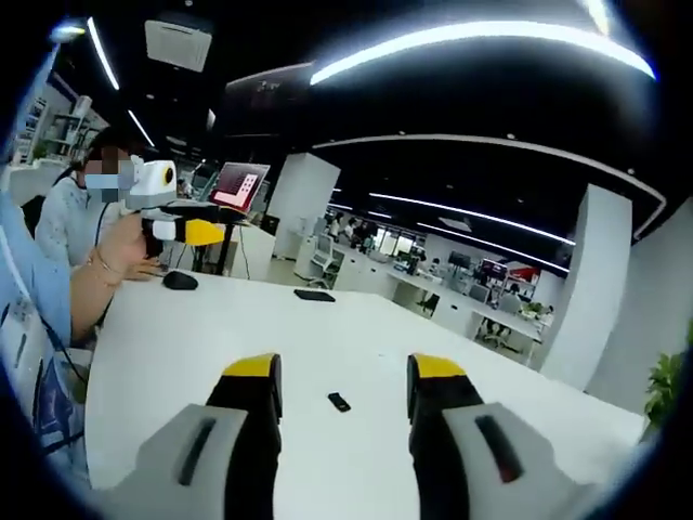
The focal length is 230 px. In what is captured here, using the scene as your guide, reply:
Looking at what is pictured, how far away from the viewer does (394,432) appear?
0.857ft

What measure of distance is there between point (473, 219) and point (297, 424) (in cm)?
452.2

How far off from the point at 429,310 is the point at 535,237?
2724 mm

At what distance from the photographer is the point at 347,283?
9.904 feet

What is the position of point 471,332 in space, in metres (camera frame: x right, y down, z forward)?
(1.387, 0.810, 2.155)

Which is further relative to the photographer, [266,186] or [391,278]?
[266,186]

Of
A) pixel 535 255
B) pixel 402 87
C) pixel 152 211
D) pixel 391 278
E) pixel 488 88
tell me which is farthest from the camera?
pixel 535 255

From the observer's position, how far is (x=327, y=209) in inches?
185.56

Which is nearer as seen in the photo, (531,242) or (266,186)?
(531,242)

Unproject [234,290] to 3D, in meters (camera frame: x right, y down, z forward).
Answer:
(-0.319, 0.093, 0.598)

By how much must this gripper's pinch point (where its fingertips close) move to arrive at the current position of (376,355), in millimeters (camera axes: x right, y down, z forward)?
(62, 177, 382)

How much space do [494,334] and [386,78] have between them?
406.1 centimetres

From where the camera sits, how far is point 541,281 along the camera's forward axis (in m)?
3.16

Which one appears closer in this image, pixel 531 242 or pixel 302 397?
pixel 302 397

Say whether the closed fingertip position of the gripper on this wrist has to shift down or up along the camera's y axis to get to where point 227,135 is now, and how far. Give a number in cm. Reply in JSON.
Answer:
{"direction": "up", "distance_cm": 62.1}

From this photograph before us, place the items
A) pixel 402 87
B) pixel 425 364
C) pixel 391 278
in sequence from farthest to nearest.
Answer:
pixel 391 278 → pixel 402 87 → pixel 425 364

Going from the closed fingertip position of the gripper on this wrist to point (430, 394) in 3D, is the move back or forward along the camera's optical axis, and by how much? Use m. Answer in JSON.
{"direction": "back", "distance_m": 0.056}

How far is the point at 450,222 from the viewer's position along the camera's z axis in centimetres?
397.0

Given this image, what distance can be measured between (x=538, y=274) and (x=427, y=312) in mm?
2619

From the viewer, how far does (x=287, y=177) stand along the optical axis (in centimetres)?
428.3

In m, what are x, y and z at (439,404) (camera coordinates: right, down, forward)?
(0.034, 0.053, 0.066)

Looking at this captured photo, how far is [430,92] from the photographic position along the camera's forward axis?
1.67 metres

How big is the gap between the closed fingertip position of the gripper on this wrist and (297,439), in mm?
196

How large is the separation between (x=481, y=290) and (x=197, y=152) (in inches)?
213.80

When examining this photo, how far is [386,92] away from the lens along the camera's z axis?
1.94 meters

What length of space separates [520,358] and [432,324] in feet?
10.31

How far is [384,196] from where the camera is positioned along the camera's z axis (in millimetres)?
4425
